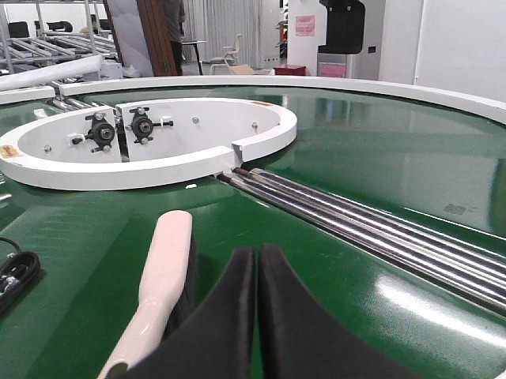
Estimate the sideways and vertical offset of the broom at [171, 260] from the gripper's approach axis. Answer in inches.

Left: 2.8 in, then down: 4.7 in.

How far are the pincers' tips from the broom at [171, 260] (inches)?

Around 9.3 in.

